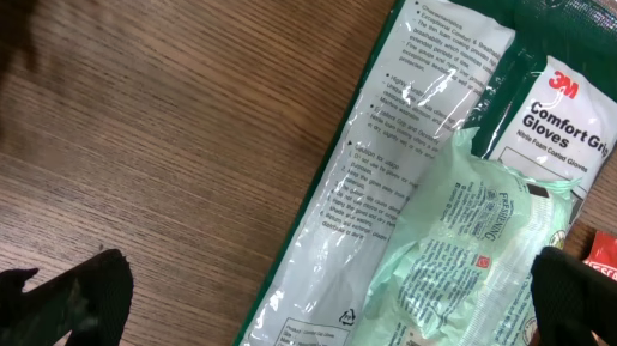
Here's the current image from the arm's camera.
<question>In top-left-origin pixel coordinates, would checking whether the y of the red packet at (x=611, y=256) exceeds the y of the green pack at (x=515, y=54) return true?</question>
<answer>yes</answer>
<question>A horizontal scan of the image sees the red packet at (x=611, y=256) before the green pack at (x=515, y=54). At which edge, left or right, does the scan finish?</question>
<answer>left</answer>
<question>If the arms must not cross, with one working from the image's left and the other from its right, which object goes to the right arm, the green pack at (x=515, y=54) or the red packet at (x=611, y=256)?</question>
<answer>the red packet</answer>
